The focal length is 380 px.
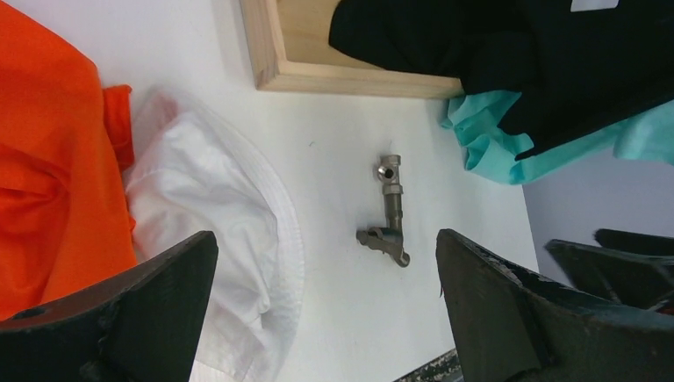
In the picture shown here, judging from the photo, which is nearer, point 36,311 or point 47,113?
point 36,311

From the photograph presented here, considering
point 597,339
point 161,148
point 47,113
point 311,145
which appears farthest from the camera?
point 311,145

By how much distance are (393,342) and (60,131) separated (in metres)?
0.422

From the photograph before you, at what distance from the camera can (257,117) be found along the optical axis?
16.50 inches

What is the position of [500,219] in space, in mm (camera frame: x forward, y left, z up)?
(693, -298, -53)

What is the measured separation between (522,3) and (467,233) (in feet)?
1.116

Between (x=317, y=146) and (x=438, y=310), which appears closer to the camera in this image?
(x=317, y=146)

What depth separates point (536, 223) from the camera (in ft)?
2.568

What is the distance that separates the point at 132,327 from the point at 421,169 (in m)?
0.528

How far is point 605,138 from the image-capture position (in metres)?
0.517

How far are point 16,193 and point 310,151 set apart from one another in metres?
0.280

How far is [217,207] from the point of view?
0.946 feet

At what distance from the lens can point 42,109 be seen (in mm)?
238

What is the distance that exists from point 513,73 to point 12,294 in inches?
23.34

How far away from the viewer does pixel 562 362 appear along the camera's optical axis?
2.76 inches

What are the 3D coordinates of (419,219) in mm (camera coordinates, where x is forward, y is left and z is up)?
(557, -120, -41)

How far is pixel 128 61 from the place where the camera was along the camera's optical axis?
34.4cm

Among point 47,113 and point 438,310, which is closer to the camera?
point 47,113

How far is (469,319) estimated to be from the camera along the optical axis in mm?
115

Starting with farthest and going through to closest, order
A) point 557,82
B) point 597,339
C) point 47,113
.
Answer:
point 557,82
point 47,113
point 597,339

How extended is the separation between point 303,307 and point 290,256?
0.192 ft

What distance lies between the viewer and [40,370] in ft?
0.190

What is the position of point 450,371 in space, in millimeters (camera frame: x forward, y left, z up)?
(549, -165, -261)
